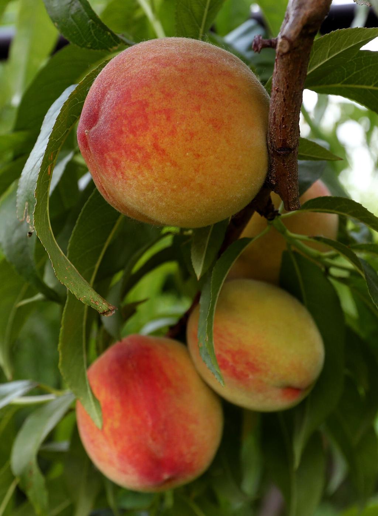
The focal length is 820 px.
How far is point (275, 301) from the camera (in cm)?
37.7
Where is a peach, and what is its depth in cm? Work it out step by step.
Location: (176, 132)
Endpoints: (100, 73), (254, 195)
Apparent size = √((254 - 100)² + (195 - 73)²) = 196 px
Actual size ≈ 6.8 cm
Depth = focal length × actual size / apparent size = 820 × 6.8 / 196 = 28.4 cm
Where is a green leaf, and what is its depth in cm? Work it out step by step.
Location: (44, 175)
Endpoints: (54, 103), (76, 297)
Apparent size = √((76 - 54)² + (297 - 103)²) = 195 px
Actual size ≈ 7.0 cm
Depth = focal length × actual size / apparent size = 820 × 7.0 / 195 = 29.4 cm
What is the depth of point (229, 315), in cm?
37.3
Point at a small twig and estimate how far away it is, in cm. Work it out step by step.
Location: (246, 216)
Endpoints: (219, 255), (270, 189)
Apparent size = √((270 - 219)² + (255 - 189)²) = 83 px
Actual size ≈ 3.6 cm
Depth = focal length × actual size / apparent size = 820 × 3.6 / 83 = 35.6 cm
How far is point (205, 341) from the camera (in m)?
0.325
